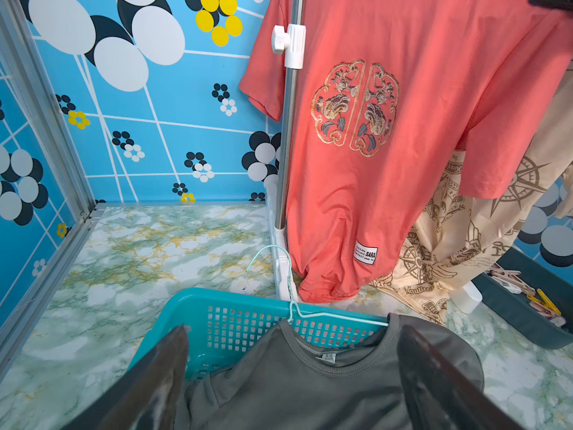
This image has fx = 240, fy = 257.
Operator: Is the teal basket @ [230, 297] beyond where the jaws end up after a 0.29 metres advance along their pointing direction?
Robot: No
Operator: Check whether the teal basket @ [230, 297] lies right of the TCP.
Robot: No
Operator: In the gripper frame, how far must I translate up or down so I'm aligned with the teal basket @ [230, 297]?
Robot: 0.179 metres down
